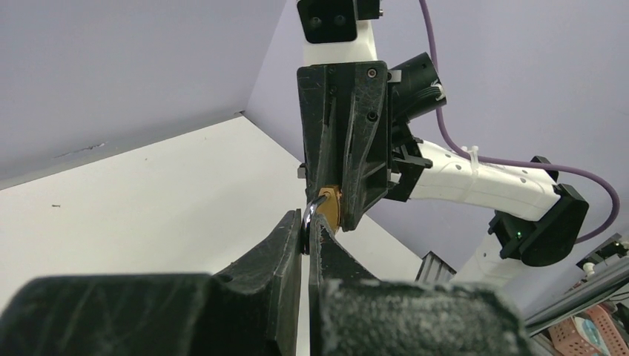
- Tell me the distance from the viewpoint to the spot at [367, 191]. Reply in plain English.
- Approximately 24.8 centimetres.
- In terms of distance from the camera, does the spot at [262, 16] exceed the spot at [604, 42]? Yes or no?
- yes
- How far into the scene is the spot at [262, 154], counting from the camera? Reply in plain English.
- Close to 92.6 centimetres.
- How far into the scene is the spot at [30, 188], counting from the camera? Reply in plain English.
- It's roughly 55.8 centimetres from the lens.
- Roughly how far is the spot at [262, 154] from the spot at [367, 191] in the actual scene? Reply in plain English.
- Somewhere around 71.2 centimetres.
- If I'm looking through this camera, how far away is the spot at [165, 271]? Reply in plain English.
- The camera is 55.9 centimetres from the spot at [165, 271].
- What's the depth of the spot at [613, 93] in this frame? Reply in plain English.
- Its depth is about 63.1 centimetres.
